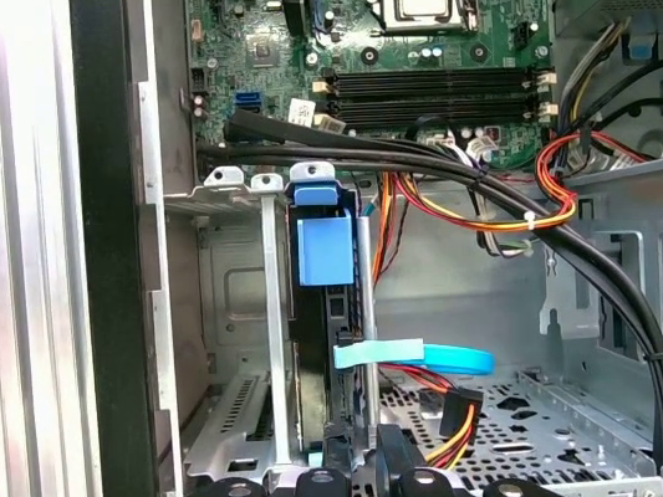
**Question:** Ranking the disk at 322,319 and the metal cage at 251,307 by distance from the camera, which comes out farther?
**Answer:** metal cage

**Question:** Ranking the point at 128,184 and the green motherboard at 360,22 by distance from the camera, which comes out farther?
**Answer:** green motherboard at 360,22

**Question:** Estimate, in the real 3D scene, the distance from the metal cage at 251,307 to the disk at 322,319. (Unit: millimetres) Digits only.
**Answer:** 159

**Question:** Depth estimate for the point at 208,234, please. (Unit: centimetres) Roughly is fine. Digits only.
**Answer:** 34

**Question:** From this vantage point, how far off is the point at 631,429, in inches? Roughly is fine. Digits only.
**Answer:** 10

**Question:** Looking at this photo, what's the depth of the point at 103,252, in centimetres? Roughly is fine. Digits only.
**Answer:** 17

